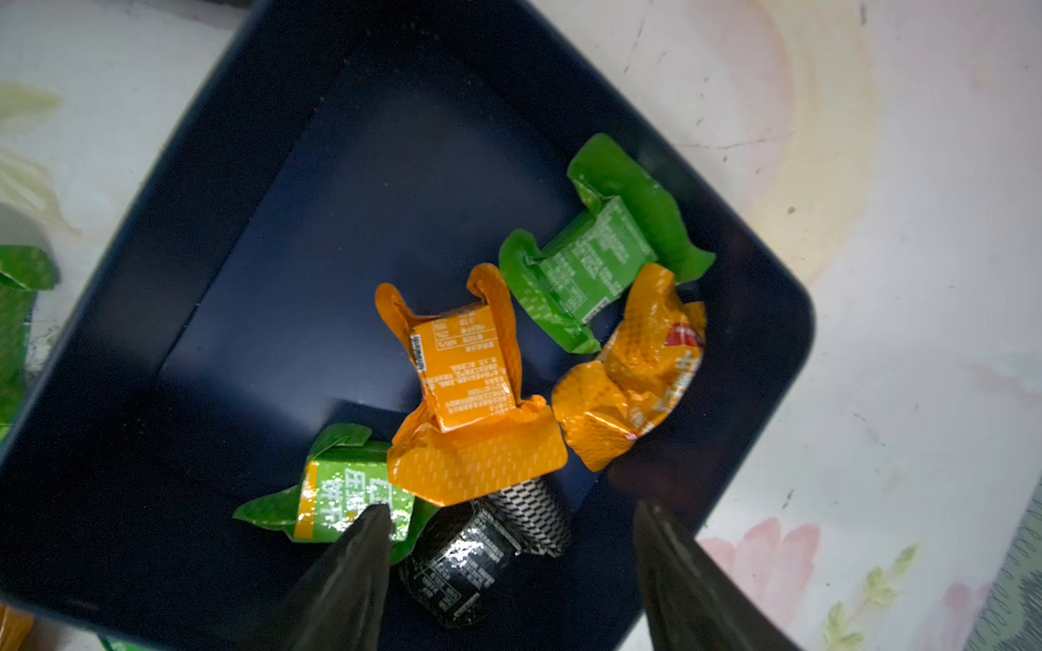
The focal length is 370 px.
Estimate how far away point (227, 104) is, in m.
0.086
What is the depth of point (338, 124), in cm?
13.4
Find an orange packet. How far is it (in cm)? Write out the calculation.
Position in the image: (620, 391)
Endpoints: (575, 451), (683, 304)
Size in pixels = sqrt((683 - 575)^2 + (451 - 304)^2) = 182 px
True size ≈ 7.5 cm
Distance from the camera = focal length * true size / size in pixels = 370 * 7.5 / 182 = 15.2 cm
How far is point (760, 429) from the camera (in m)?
0.130
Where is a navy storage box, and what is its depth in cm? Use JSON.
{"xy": [381, 132], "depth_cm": 13.7}
